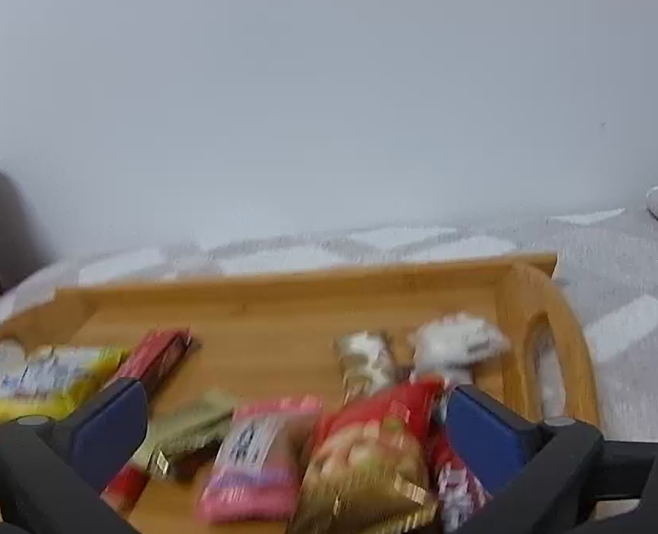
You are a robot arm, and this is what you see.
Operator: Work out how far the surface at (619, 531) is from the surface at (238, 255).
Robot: 50.9 cm.
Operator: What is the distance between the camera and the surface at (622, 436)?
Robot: 23.8 cm.
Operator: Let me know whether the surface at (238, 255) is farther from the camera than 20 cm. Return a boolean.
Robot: True
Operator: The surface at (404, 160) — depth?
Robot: 56.6 cm.
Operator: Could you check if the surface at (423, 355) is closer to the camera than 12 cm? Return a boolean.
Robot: False
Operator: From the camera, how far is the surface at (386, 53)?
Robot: 52.5 cm.
